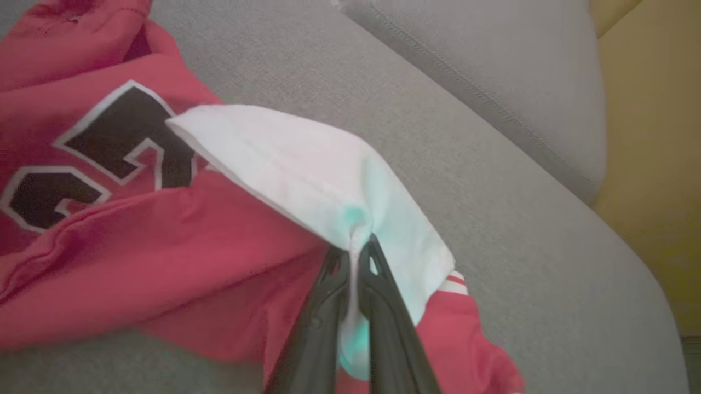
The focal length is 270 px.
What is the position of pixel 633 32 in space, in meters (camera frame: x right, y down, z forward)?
(0.872, -0.578, 0.769)

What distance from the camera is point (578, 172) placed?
434 mm

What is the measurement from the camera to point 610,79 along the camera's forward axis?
712mm

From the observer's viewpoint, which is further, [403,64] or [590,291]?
[403,64]

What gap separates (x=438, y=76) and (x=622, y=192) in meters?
0.38

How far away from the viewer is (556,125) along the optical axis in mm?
430

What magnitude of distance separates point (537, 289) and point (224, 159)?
9.29 inches

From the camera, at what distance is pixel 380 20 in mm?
417

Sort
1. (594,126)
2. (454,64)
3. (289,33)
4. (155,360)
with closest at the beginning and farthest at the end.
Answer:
(155,360) < (289,33) < (454,64) < (594,126)

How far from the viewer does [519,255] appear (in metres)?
0.22

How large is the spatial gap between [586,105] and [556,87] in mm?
94

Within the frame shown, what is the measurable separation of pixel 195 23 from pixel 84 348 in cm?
22.5

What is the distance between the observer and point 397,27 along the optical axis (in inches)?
16.40

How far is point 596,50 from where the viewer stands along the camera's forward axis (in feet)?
2.40

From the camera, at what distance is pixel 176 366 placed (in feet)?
0.39

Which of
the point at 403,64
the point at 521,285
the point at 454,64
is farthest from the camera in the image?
the point at 454,64

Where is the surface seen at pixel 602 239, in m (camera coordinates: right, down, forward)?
(0.278, 0.023, 0.290)

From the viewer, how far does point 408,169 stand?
21.0cm

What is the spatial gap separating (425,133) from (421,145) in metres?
0.02

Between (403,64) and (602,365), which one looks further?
(403,64)

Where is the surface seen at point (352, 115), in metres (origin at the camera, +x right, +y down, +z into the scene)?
(0.001, -0.082, 0.214)

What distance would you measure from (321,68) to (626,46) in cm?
108.0

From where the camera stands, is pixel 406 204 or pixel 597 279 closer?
pixel 406 204
